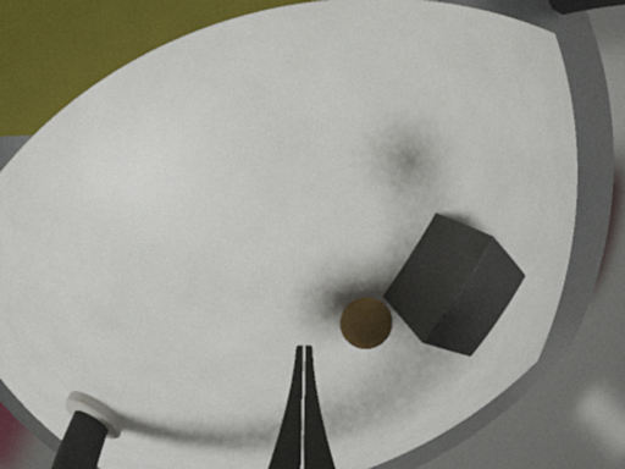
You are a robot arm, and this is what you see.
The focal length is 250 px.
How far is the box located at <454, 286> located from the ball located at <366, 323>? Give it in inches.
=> approximately 2.7 inches
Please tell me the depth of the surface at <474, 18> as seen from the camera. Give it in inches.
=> approximately 5.9 inches
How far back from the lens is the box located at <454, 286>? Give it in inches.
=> approximately 5.9 inches
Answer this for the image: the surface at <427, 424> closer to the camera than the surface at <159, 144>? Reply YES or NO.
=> NO
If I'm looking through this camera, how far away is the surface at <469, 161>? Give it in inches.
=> approximately 7.6 inches
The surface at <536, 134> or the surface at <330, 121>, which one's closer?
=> the surface at <330, 121>
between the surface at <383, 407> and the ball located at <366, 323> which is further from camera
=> the surface at <383, 407>
